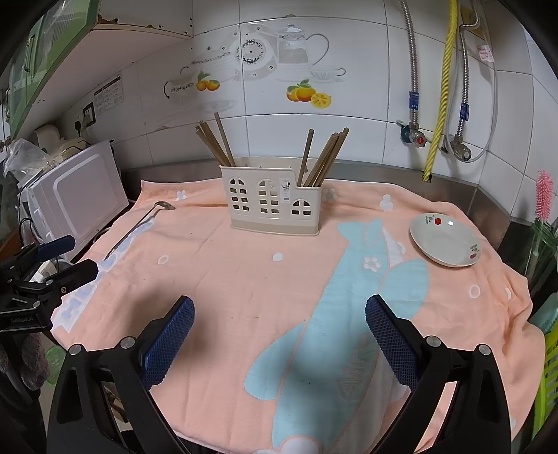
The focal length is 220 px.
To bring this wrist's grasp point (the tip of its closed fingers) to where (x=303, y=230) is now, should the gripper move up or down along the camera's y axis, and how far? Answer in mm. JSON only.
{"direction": "up", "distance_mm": 51}

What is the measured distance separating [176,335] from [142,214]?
540mm

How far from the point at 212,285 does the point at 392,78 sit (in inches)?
22.19

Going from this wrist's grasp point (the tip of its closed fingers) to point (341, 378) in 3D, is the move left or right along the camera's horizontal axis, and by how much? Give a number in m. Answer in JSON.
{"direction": "right", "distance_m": 0.075}

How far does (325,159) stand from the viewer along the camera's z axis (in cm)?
30.4

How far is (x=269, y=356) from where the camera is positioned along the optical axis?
0.24 m

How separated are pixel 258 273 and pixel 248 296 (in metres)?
0.05

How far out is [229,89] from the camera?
415 millimetres

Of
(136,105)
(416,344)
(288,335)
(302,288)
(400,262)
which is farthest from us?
(136,105)

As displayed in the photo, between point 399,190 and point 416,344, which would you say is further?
point 399,190

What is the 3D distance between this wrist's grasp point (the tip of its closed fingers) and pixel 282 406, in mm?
168

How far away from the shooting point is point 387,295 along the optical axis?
0.30 m

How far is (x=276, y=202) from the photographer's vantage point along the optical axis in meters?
0.40

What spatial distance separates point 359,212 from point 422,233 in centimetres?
16.3

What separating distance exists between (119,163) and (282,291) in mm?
734

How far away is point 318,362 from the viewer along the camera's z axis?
0.23 meters

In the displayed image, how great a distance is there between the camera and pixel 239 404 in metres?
0.19

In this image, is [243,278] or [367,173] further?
[367,173]

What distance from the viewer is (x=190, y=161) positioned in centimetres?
54.2

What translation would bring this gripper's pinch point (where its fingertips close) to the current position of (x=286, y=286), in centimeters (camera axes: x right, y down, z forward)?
(1.2, 4.1, 20.8)

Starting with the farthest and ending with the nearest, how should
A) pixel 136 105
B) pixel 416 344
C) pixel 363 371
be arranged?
pixel 136 105 > pixel 363 371 > pixel 416 344

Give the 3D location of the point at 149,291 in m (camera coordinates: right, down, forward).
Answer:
(-0.232, 0.097, 0.327)

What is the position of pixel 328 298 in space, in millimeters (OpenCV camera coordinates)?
(77, 93, 313)

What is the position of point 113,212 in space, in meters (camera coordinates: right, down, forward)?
(-0.524, -0.079, 0.534)

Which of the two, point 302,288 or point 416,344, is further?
point 302,288

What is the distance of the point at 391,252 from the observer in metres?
0.39

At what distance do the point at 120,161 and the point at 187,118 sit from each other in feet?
1.15
